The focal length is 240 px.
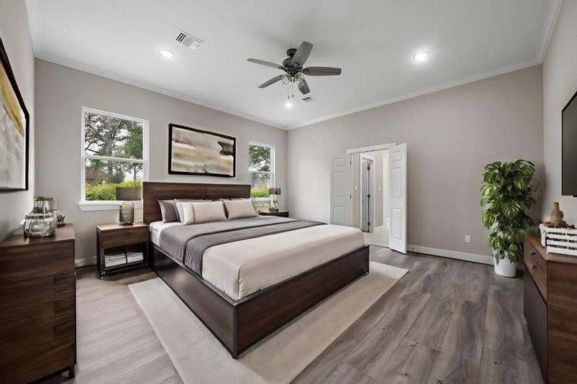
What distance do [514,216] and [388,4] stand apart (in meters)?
2.94

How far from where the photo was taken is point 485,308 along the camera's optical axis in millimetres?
2356

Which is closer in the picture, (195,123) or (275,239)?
(275,239)

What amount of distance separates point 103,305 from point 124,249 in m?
1.45

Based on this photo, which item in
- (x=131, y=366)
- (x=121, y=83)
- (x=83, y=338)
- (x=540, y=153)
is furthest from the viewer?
(x=121, y=83)

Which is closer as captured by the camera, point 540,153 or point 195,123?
point 540,153

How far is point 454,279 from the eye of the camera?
308cm

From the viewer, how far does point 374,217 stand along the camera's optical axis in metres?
7.02

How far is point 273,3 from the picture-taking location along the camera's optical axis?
2289 millimetres

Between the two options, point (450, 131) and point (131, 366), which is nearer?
point (131, 366)

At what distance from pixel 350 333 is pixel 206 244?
1524mm

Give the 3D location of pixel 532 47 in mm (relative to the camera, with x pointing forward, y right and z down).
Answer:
(2884, 3133, -1849)

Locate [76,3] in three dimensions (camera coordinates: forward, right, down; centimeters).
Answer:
(236, -207, -185)

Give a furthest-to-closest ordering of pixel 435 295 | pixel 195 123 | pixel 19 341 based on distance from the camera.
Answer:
pixel 195 123 → pixel 435 295 → pixel 19 341

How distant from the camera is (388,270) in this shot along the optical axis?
343 cm

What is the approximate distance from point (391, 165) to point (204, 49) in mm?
3707

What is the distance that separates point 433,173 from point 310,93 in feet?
8.75

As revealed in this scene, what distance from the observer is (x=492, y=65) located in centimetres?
331

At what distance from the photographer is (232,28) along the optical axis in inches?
104

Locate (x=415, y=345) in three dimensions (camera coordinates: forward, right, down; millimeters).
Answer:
(1850, 1004, 1205)

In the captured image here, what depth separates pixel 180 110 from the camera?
4579mm

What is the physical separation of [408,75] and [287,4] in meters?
2.33

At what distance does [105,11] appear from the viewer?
245 centimetres
